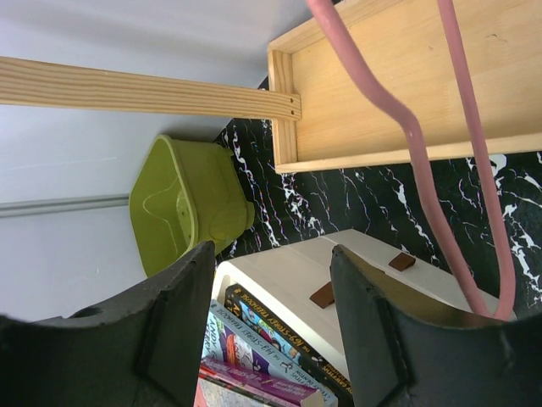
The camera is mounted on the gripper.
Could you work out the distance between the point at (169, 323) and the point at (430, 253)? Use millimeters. Approximately 457 mm.
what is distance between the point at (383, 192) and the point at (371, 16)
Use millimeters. Approximately 266 mm.
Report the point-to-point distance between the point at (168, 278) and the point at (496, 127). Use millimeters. Approximately 424 mm.
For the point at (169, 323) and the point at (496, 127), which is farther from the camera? The point at (496, 127).
